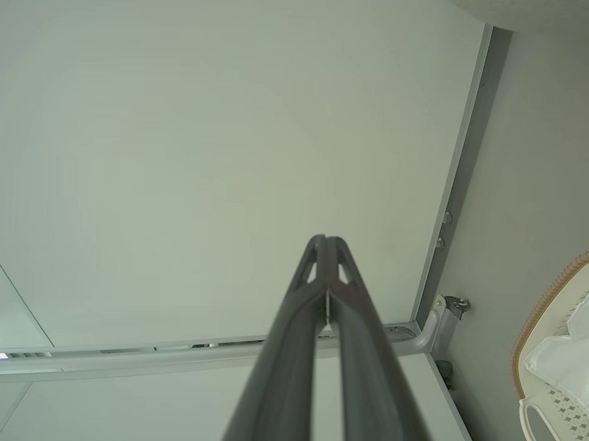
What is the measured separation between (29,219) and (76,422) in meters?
0.48

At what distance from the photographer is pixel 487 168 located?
69.2cm

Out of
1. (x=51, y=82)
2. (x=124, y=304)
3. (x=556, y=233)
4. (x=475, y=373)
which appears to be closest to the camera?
(x=556, y=233)

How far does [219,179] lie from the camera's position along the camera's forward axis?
71.6 centimetres

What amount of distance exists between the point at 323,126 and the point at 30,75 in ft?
1.87

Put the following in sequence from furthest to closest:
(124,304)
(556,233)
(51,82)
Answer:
1. (124,304)
2. (51,82)
3. (556,233)

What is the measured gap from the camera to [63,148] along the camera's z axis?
64.5cm

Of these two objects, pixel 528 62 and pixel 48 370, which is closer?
pixel 528 62

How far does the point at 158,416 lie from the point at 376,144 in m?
0.83

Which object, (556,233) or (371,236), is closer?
(556,233)

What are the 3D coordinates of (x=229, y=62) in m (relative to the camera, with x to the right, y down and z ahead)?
(-0.125, -0.310, 0.594)

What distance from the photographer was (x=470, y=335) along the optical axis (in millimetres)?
779

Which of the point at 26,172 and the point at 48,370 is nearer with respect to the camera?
the point at 26,172

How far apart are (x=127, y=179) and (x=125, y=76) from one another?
21.8cm

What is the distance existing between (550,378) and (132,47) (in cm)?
89.1

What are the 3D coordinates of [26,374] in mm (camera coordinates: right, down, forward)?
(-674, 388, 774)

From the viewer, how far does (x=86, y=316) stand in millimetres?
875

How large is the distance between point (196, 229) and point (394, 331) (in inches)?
27.78

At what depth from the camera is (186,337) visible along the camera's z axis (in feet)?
3.14

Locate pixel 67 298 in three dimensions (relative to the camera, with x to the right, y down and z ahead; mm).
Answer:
(-605, 209, 836)

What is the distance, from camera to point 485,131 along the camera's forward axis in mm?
699

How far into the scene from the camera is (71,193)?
2.272ft

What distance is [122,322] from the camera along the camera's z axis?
2.960 feet
